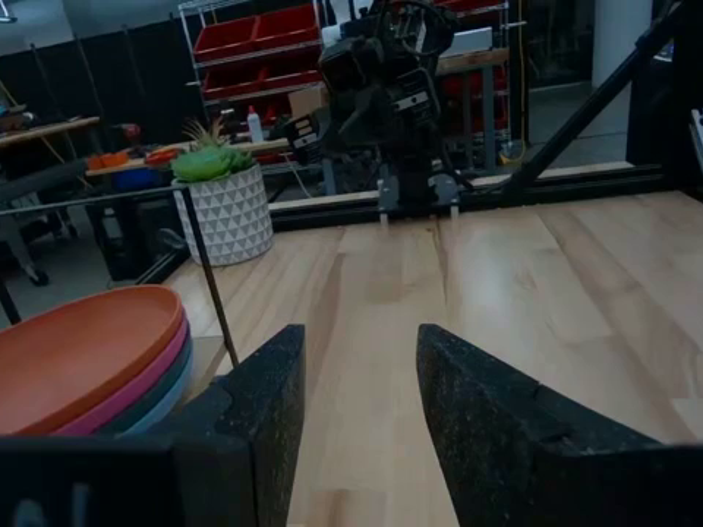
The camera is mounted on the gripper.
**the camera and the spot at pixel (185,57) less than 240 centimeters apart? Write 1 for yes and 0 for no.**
0

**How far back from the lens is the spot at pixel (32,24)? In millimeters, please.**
4118 millimeters

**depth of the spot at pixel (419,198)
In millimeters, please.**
742 millimeters

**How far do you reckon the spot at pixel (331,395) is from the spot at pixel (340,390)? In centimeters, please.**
1.0 centimeters

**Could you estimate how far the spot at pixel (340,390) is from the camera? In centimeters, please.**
38.8 centimeters

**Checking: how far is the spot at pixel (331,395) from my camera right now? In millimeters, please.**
382 millimeters

